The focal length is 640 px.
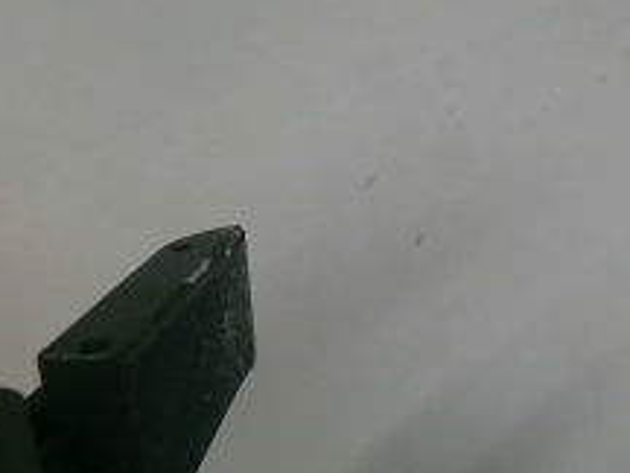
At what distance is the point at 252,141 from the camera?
0.595ft

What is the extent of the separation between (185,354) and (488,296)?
0.309 feet

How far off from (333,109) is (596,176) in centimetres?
7.9

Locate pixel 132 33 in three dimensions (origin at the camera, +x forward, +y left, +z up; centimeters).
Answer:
(20.5, 5.4, 6.2)

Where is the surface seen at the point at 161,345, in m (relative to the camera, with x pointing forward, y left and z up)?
(0.074, 0.016, -0.012)

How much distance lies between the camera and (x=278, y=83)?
19.3cm

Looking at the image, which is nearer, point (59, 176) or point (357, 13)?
point (59, 176)

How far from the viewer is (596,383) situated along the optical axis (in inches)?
5.50

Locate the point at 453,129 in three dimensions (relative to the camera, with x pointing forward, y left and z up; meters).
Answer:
(0.181, -0.041, 0.031)

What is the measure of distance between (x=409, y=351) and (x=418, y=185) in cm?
4.8

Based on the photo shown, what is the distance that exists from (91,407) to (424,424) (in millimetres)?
86

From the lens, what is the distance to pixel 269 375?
0.479 feet

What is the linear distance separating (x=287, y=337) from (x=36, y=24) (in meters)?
0.129

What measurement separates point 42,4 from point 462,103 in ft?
0.438

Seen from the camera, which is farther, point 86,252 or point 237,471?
point 86,252

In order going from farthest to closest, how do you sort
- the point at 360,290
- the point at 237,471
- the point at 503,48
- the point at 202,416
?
the point at 503,48 → the point at 360,290 → the point at 237,471 → the point at 202,416

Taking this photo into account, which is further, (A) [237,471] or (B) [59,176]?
(B) [59,176]

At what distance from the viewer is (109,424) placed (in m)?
0.069

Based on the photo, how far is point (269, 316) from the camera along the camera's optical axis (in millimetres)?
154

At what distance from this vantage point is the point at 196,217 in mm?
169

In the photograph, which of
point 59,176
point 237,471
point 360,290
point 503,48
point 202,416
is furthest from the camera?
point 503,48

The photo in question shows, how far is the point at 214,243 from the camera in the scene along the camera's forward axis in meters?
0.091

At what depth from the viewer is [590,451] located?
13.2 cm
